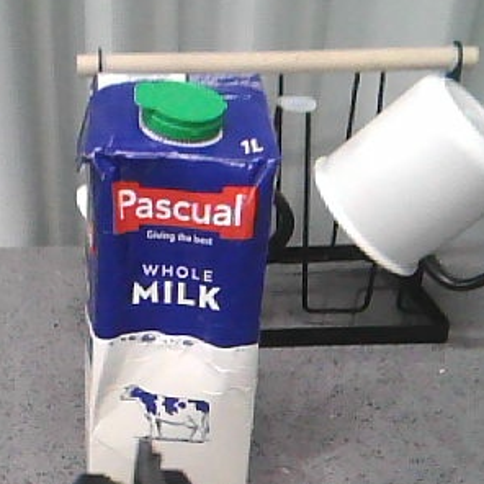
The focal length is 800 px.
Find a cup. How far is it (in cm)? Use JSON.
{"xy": [432, 164], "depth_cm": 45.3}
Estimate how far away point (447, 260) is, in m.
0.654
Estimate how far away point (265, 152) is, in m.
0.300
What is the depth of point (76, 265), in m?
0.657
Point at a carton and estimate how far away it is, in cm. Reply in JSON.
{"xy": [179, 161], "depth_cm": 29.7}
